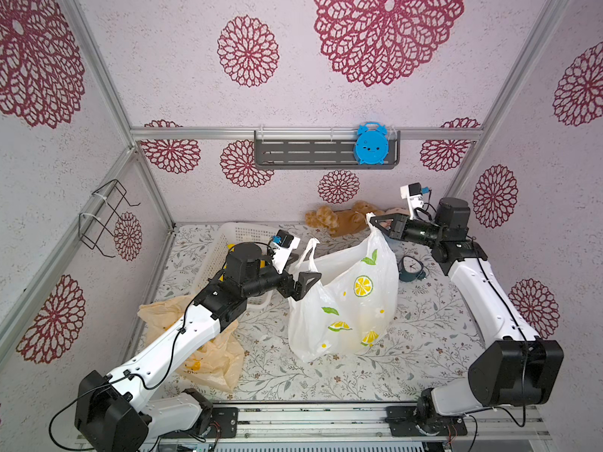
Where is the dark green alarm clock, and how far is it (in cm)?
(413, 269), 103.8 cm
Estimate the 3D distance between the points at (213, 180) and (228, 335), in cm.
61.2
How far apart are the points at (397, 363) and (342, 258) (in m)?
0.375
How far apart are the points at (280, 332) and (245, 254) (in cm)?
45.7
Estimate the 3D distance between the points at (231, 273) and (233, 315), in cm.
8.2
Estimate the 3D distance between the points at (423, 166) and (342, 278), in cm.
63.9
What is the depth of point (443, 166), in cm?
107.8
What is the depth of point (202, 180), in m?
1.112
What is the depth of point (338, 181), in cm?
112.9
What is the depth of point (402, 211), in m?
1.186
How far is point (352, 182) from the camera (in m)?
1.136
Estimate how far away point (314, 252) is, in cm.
68.9
